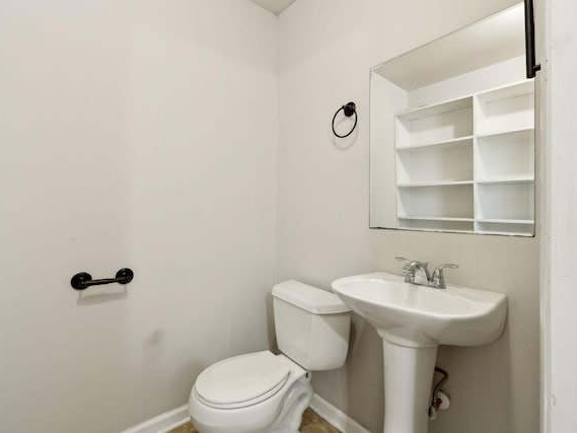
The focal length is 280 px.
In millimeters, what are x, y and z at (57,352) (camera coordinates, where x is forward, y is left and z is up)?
(1195, 954, -561)

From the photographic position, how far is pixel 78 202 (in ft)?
4.06

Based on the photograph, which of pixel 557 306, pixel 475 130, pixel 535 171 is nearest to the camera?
pixel 557 306

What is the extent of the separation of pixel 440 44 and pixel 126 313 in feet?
5.85

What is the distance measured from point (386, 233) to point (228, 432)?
3.32 ft

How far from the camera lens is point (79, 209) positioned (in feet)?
4.07

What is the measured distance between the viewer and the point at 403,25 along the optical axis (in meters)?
1.19

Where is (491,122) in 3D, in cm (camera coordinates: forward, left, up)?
(99, -73, 34)

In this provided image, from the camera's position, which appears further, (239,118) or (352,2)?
(239,118)

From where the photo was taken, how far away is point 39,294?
1162mm

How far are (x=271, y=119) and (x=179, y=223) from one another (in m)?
0.89

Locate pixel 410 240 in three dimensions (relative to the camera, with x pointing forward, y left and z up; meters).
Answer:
(1.18, -0.51, -0.10)

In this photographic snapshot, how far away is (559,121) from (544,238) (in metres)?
0.13

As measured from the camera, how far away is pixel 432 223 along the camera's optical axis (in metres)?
1.14

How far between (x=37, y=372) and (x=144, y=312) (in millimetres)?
416

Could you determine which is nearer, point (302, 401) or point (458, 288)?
point (458, 288)

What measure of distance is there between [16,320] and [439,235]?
1.67 metres

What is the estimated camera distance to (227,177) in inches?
65.5

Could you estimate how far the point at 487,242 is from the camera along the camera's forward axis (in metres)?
0.96

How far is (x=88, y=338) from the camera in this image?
1.26 metres

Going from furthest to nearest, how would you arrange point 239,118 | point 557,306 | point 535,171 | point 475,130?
1. point 239,118
2. point 475,130
3. point 535,171
4. point 557,306

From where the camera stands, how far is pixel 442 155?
1143 millimetres

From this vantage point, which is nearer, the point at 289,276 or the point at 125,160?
the point at 125,160
